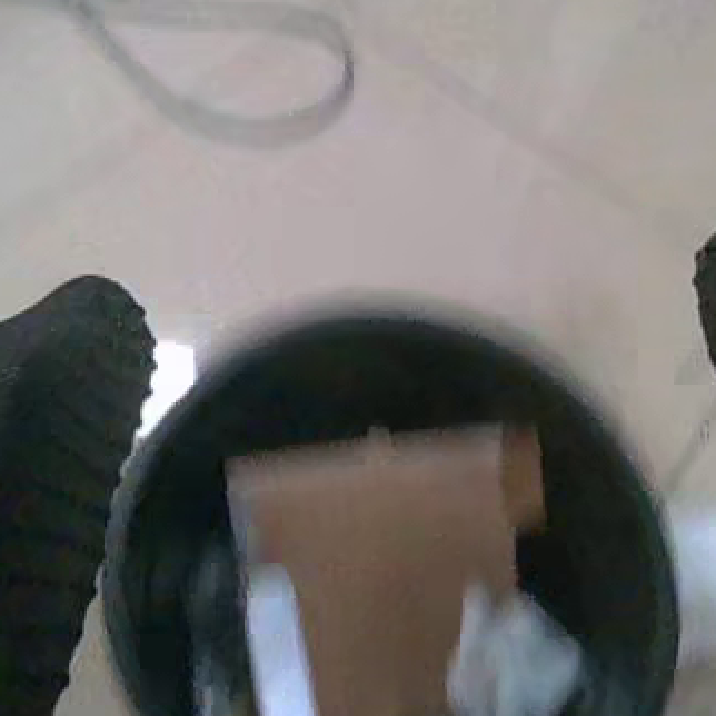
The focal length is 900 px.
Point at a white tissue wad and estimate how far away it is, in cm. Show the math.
Pixel: (514, 674)
Endpoints: (451, 675), (568, 699)
Size in the image = √((568 − 451)² + (699 − 675)²) = 119 px
Physical size ≈ 6.3 cm
Distance from the camera = focal length × physical size / size in the image = 900 × 6.3 / 119 = 47.6 cm
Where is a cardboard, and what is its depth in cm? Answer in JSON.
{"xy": [385, 525], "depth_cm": 51.6}
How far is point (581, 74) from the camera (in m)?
1.01
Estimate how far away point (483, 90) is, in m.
0.97
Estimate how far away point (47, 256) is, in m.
0.80
